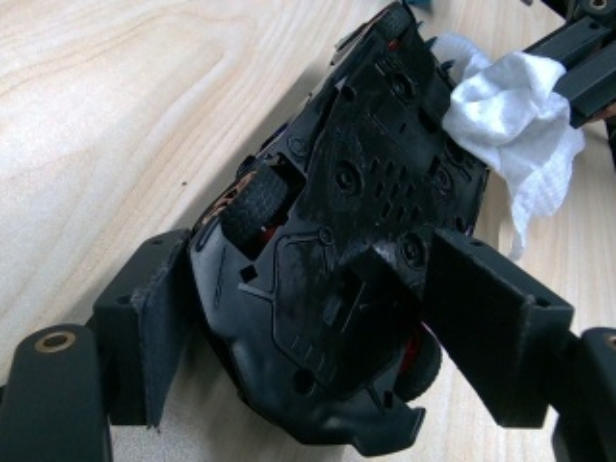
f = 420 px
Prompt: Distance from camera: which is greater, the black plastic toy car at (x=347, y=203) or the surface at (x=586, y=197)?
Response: The surface at (x=586, y=197).

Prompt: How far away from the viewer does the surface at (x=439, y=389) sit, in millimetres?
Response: Estimated at 132 millimetres.

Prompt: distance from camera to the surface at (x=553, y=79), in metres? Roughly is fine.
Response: Looks like 0.13 metres.

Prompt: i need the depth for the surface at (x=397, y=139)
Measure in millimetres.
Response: It's about 107 millimetres away.

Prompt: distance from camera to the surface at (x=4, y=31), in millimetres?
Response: Roughly 119 millimetres.

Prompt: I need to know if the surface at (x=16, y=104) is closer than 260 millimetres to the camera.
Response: Yes.

